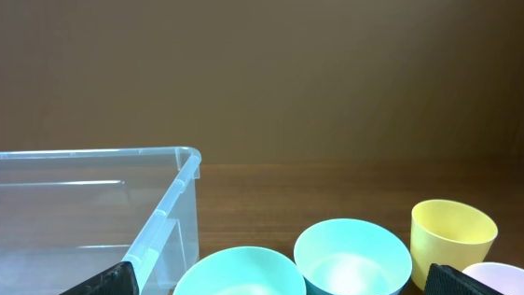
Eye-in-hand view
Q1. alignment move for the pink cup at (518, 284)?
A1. Right 18.3 centimeters, down 11.3 centimeters.

